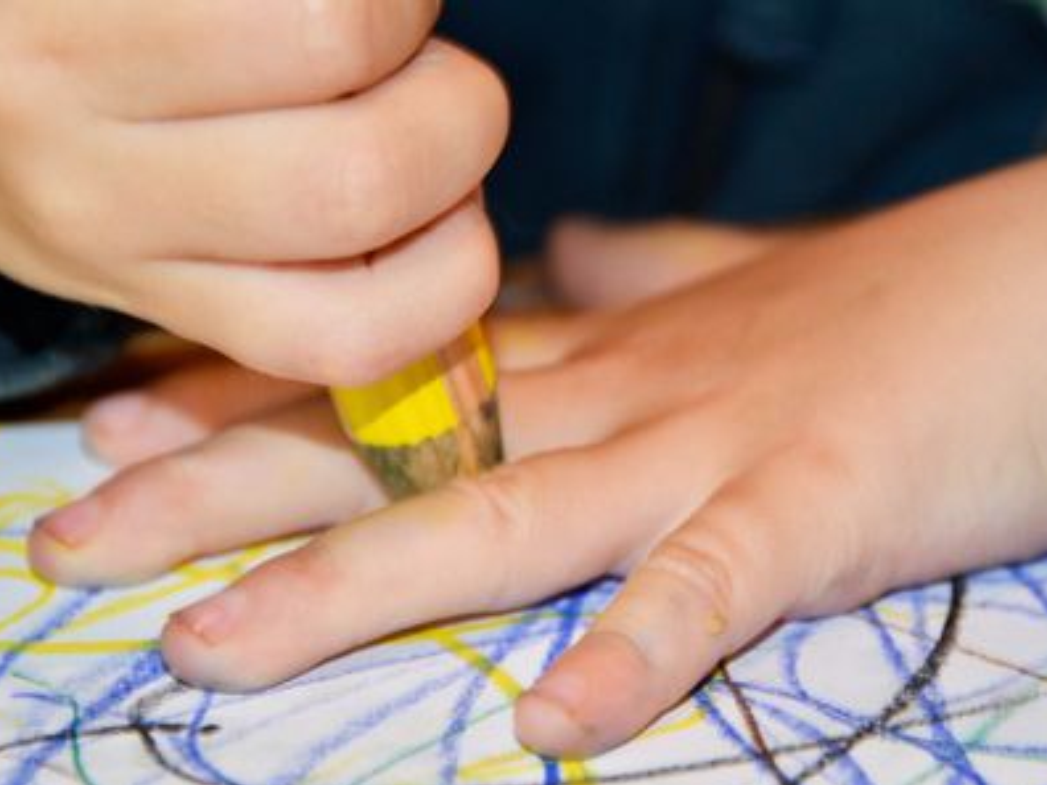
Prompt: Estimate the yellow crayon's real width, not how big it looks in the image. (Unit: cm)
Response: approx. 1.2 cm

